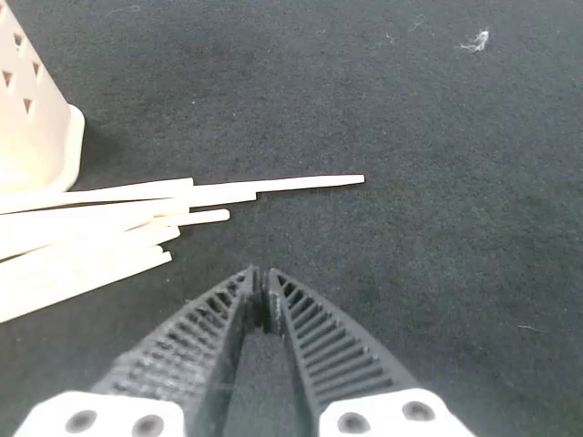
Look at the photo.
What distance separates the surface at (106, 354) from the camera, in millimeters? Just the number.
177
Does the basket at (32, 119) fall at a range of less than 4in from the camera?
No.
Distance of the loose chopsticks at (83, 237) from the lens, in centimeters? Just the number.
19.8
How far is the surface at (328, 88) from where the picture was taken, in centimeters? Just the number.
24.6
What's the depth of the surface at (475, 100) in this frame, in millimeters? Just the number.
237
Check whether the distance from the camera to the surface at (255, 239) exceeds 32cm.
No.
